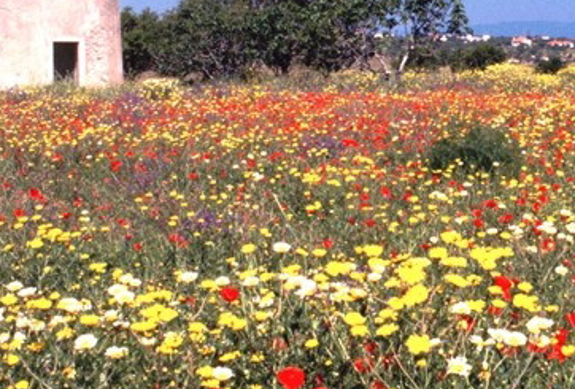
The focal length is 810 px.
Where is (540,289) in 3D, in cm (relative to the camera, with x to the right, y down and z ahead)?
(126, 48, 393)

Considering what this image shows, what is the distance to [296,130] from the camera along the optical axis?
10343 mm

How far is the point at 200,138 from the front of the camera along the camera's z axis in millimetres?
10185

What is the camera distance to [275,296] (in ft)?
11.0

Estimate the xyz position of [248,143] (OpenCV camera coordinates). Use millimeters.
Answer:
(-435, -597, 9565)

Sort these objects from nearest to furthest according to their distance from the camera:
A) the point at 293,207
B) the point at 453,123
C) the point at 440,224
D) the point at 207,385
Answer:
the point at 207,385 < the point at 440,224 < the point at 293,207 < the point at 453,123

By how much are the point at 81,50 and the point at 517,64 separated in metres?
20.3

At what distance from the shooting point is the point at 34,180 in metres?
8.31

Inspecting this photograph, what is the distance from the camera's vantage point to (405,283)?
3.18 m

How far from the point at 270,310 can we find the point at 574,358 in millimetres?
1137

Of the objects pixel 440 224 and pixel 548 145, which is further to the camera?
pixel 548 145

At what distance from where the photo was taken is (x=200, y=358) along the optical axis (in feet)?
9.37

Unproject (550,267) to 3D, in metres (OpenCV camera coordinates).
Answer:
(1.43, 0.40, 4.28)

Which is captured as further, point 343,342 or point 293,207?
point 293,207

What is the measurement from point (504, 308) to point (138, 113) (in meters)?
10.8

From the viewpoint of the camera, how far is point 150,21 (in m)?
47.8

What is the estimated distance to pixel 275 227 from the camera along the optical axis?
19.2ft

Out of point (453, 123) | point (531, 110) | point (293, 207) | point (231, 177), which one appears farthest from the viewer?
point (531, 110)

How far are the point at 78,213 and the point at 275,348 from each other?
440cm

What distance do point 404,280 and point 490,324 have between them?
46 centimetres

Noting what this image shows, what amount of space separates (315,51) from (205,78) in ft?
13.8

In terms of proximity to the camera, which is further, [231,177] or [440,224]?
[231,177]

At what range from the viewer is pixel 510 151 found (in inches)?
322
